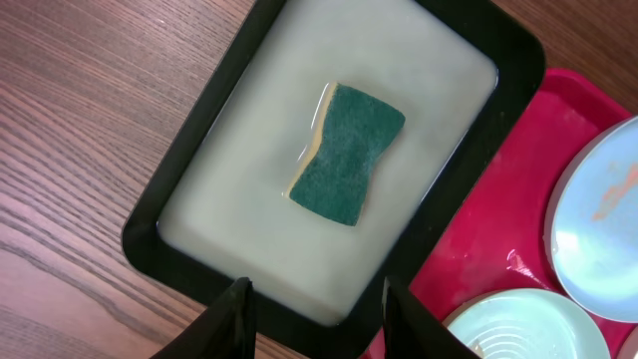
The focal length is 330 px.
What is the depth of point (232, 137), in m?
0.239
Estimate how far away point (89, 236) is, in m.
0.240
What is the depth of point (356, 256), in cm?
26.0
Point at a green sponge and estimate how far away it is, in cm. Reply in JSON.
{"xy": [360, 123], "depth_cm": 22.0}
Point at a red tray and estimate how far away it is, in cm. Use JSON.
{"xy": [488, 258], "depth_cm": 27.4}
